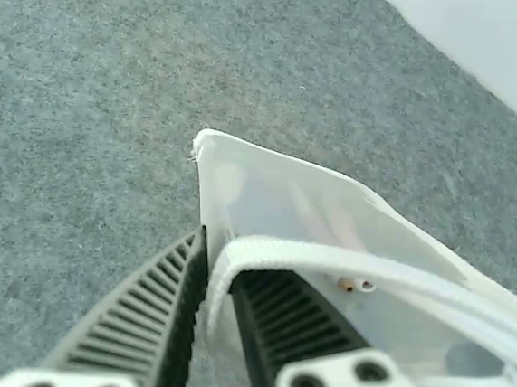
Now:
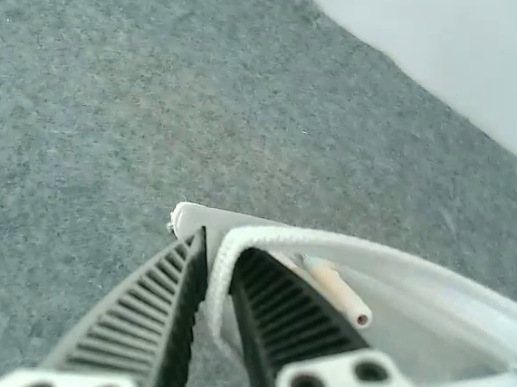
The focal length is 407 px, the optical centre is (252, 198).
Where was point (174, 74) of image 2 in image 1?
[161, 19]
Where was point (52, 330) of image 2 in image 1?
[30, 291]
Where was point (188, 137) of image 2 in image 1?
[177, 89]
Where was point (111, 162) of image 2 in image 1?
[92, 114]
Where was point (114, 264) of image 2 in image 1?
[96, 223]
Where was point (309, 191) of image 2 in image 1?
[305, 150]
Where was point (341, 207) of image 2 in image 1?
[339, 168]
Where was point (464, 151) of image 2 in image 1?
[469, 111]
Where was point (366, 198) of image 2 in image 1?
[365, 159]
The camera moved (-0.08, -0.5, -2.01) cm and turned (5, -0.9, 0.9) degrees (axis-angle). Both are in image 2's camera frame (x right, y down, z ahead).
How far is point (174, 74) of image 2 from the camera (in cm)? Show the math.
Match in image 1: (161, 19)
Lens distortion: small
Corrected for the turn = (161, 19) rotated by (-5, 0.9, -0.9) degrees = (168, 62)
Shift in y = 62 - 74 = -12 px
Pixels from centre = 62 - 198 = -136 px
Depth = (focal length × move down - pixels from centre × move ahead) / shift = (407 × (-0.5) - (-136) × (-2.01)) / (-12) = (-203.5 - 273.36) / (-12) = -476.86 / (-12) = 39.7 cm
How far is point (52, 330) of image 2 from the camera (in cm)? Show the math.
Match in image 1: (30, 291)
Lens distortion: small
Corrected for the turn = (30, 291) rotated by (-5, 0.9, -0.9) degrees = (35, 332)
Shift in x = 35 - 52 = -17 px
Pixels from centre = 35 - 252 = -217 px
Depth = (focal length × move right - pixels from centre × move ahead) / shift = (407 × (-0.08) - (-217) × (-2.01)) / (-17) = (-32.56 - 436.17) / (-17) = -468.73 / (-17) = 27.6 cm
